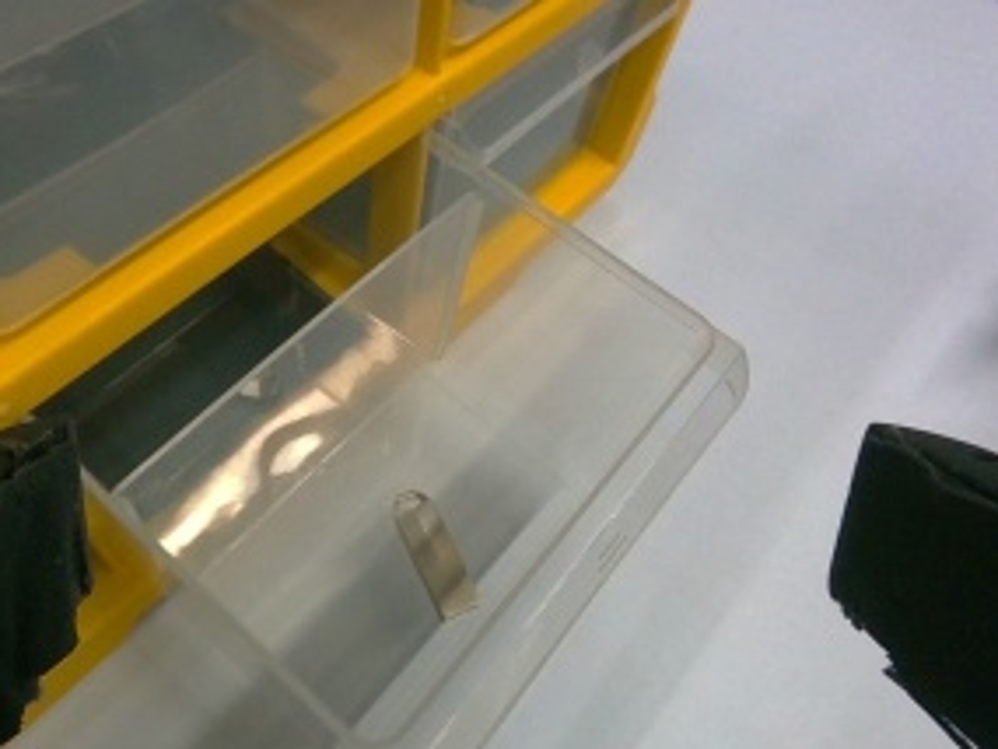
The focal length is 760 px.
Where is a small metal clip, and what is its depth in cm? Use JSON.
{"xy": [432, 551], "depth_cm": 20.9}
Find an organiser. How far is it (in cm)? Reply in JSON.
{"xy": [530, 439], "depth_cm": 26.8}
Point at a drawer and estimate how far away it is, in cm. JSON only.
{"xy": [36, 124], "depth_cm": 11.3}
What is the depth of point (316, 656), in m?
0.227
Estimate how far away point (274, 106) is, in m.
0.148
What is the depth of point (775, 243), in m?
0.327
